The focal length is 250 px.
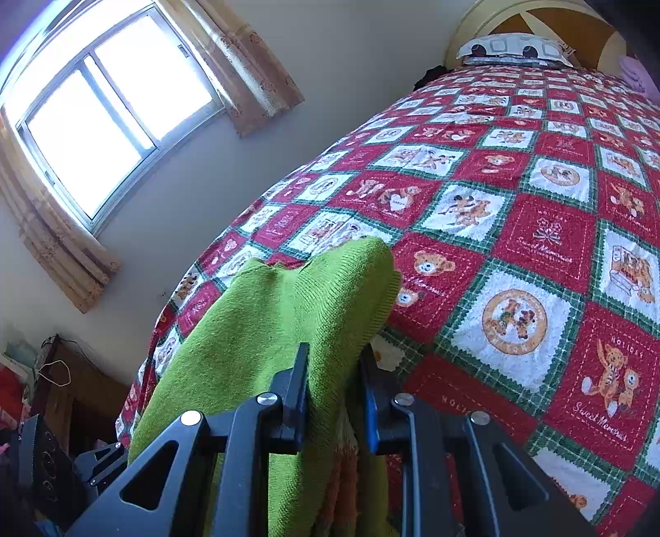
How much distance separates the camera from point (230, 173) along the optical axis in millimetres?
1111

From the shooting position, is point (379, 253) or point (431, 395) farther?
point (431, 395)

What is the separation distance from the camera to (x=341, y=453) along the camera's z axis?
8.0 centimetres

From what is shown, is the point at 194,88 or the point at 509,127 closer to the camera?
the point at 509,127

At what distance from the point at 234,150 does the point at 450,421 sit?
1.342m

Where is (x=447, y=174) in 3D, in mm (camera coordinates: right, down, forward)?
(140, -135, 267)

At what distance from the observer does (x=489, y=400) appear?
0.379 ft

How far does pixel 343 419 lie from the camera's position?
87mm

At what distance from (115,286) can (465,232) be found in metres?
1.424

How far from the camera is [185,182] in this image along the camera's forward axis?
39.51 inches

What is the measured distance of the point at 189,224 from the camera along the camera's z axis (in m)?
1.090

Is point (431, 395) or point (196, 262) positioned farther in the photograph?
point (196, 262)

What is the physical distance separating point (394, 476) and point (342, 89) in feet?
5.464

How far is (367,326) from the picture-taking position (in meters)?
0.104

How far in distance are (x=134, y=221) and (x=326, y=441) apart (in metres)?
1.314

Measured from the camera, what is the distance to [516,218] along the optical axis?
0.178 metres

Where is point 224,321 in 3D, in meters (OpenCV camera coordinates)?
(-0.090, 0.030, 0.199)
